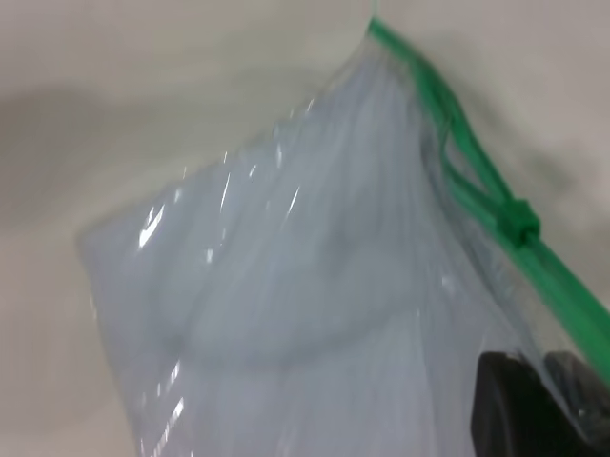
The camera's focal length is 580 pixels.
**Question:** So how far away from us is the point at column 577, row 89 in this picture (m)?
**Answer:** The depth is 0.331 meters.

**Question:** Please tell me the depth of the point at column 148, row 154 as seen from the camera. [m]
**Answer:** 0.387 meters.

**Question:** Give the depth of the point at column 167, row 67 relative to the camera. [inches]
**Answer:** About 16.7 inches.

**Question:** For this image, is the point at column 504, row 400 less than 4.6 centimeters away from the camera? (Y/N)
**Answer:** N

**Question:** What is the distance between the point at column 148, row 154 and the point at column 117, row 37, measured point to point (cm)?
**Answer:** Around 12.7 centimeters, point to point.

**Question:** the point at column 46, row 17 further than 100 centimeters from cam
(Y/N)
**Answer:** N

